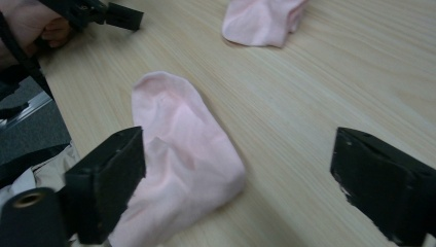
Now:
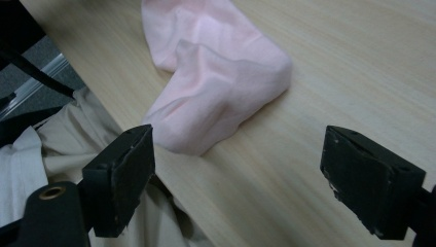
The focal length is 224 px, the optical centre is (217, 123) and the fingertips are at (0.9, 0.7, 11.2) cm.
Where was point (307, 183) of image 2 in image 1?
out of view
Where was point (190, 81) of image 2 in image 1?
[156, 181]
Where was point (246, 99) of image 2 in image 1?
[198, 206]
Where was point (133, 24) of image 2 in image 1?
[125, 99]
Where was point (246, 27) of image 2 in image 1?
[214, 128]
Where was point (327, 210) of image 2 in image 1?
out of view
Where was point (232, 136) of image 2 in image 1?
[189, 228]
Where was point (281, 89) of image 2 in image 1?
[232, 195]
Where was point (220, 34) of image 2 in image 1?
[194, 126]
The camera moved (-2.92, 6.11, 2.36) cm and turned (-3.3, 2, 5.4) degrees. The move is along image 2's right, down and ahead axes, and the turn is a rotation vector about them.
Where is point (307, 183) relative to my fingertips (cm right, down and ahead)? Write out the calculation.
Same point in image 1: out of view, so can't triangulate
Depth by eye ~ 12.5 cm
Right of the camera = (x - centre x) * depth / focal length = (307 - 217) * 12.5 / 224 = 5.0 cm
Down from the camera = (y - centre y) * depth / focal length = (183 - 123) * 12.5 / 224 = 3.3 cm
Offset = (right, down, depth) - fingertips = (5.0, 3.3, 12.5) - (0.9, 0.7, 11.2) = (4.1, 2.6, 1.3) cm
Would the fingertips close on that exact spot? no
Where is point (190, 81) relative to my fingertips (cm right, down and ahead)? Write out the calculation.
Same point in image 1: (156, 181)
Lens distortion: small
Corrected for the turn = (156, 181) rotated by (3.3, -2, -5.4) degrees = (154, 174)
Parallax in y = 174 - 81 = 93 px
Pixels from centre = 174 - 123 = 51 px
Depth = (focal length * move down - pixels from centre * move ahead) / parallax = (224 * 6.11 - 51 * 2.36) / 93 = (1368.64 - 120.36) / 93 = 1248.28 / 93 = 13.4 cm
Right of the camera = (x - centre x) * depth / focal length = (190 - 217) * 13.4 / 224 = -1.6 cm
Down from the camera = (y - centre y) * depth / focal length = (81 - 123) * 13.4 / 224 = -2.5 cm
Offset = (right, down, depth) - fingertips = (-1.6, -2.5, 13.4) - (0.9, 0.7, 11.2) = (-2.5, -3.2, 2.2) cm
Would the fingertips close on that exact spot? no
